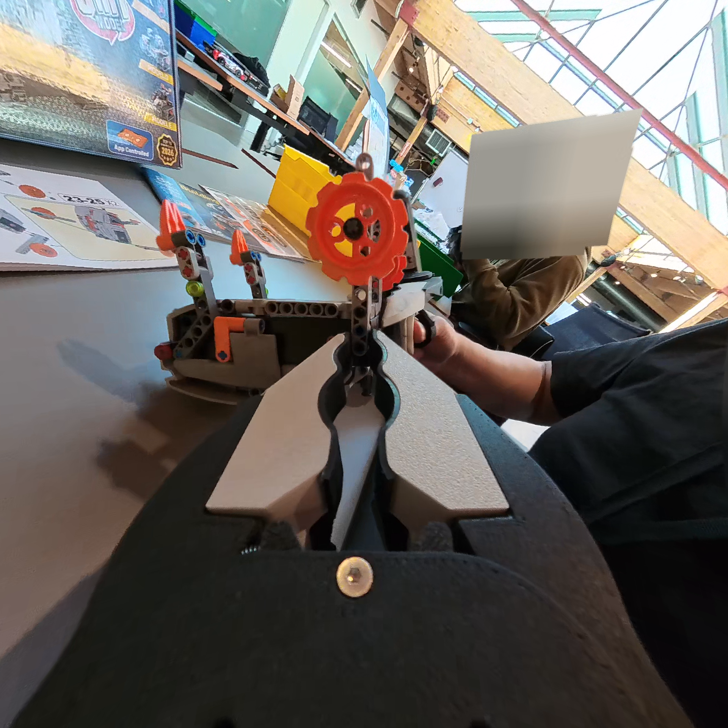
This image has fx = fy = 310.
deeper of pixel (127,261) and pixel (475,58)	Pixel (475,58).
measured depth of pixel (662,375)	284 millimetres.
pixel (121,324) depth estimate	199 millimetres.
pixel (279,124) farther than pixel (603,473) by	2320 millimetres.
pixel (662,375) to pixel (279,124) dist	3222 millimetres.
lens-to-pixel (694,46) distance	4605 millimetres.
straight-line distance pixel (127,261) to pixel (603,473)	428 millimetres.
